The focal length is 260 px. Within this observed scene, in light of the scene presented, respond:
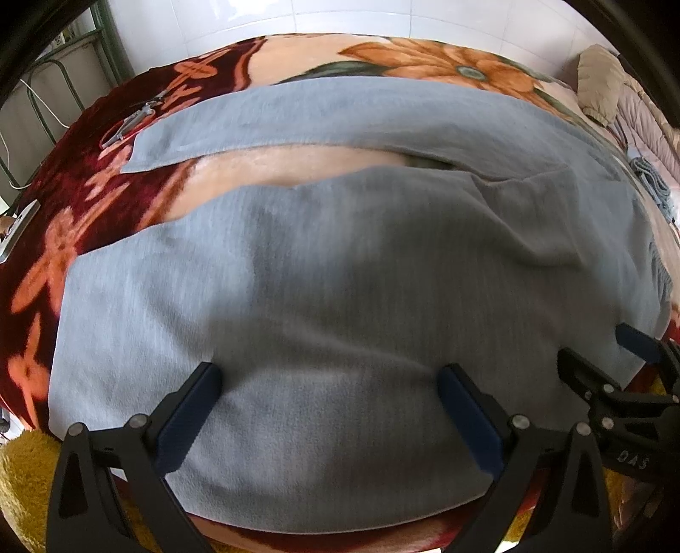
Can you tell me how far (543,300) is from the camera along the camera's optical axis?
10.9 cm

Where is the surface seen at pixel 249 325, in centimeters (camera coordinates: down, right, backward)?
(1.5, -3.3, -10.5)

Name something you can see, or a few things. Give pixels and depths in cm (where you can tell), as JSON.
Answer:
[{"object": "grey pants", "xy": [340, 277], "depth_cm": 11.0}, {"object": "flowered blanket", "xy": [85, 187]}]

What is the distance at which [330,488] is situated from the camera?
79 mm

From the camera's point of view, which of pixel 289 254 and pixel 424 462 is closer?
pixel 424 462

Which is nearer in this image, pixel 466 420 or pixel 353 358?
pixel 466 420

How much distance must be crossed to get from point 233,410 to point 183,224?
0.102 meters

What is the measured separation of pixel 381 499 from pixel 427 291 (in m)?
0.090

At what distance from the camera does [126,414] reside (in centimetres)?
8.7

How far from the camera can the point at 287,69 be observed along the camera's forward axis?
312mm

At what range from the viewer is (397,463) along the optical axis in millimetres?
83

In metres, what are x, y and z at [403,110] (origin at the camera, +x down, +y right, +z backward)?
(-0.158, 0.065, -0.182)

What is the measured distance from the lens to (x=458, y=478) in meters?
0.080

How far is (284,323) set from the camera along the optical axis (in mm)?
104

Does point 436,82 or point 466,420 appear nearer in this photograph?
point 466,420

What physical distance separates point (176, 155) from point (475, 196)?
9.42 inches

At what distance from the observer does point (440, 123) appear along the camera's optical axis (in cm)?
16.8

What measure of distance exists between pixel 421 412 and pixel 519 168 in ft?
0.597
